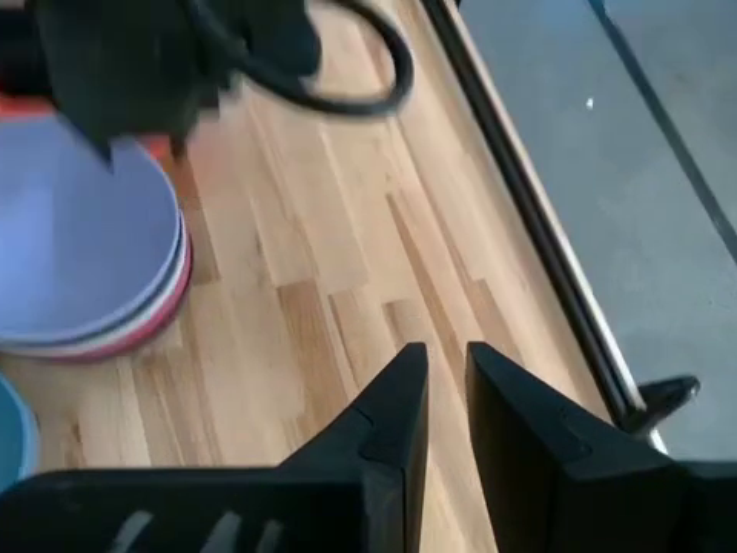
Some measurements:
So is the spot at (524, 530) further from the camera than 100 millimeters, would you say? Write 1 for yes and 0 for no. 0
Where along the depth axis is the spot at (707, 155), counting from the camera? Approximately 1908 millimeters.
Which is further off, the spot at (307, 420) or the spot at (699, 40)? The spot at (699, 40).
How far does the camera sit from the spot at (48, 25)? Approximately 208 millimeters.
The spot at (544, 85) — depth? Approximately 1896 millimeters.
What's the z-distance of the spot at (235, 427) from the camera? Approximately 428 millimeters.
